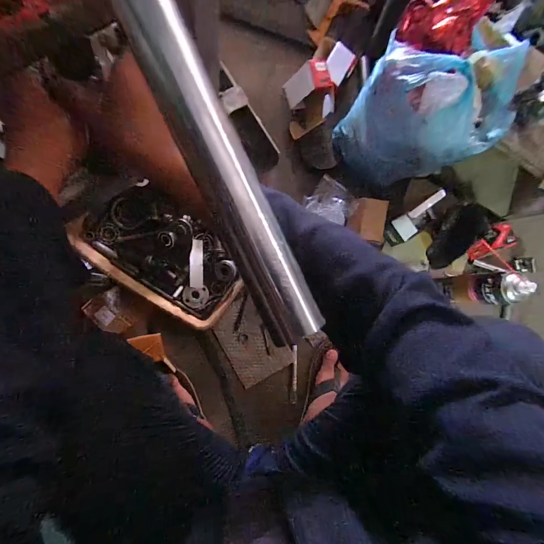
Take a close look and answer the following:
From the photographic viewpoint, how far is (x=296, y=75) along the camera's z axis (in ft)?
2.128

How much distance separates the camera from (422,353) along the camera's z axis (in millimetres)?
210

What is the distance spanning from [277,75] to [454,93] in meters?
0.468

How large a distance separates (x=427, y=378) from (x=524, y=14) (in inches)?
33.30

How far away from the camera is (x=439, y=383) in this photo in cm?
19.8

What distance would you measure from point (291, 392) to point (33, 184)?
2.133 ft

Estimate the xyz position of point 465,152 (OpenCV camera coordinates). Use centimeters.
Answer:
(30.4, -18.4, 47.0)

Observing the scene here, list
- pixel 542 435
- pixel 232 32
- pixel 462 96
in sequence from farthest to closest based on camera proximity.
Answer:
pixel 232 32
pixel 462 96
pixel 542 435

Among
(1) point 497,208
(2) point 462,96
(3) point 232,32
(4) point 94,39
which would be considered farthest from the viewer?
(1) point 497,208

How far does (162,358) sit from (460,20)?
725mm

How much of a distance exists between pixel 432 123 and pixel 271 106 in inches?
17.75

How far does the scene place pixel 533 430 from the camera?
0.566 ft

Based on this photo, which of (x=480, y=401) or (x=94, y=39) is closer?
(x=480, y=401)

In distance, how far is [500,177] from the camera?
0.723 meters

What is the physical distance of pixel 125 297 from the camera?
1.883ft

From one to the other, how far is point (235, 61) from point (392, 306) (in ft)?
2.308

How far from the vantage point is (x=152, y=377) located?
54.1cm

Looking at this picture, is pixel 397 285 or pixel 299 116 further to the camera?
pixel 299 116

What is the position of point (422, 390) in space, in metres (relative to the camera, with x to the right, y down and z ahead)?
(0.107, 0.086, 0.202)

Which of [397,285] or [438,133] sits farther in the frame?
[438,133]

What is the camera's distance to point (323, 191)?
677 mm

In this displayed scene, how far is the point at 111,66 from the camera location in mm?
560

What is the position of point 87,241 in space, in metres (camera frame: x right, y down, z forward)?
(-0.376, -0.058, 0.570)
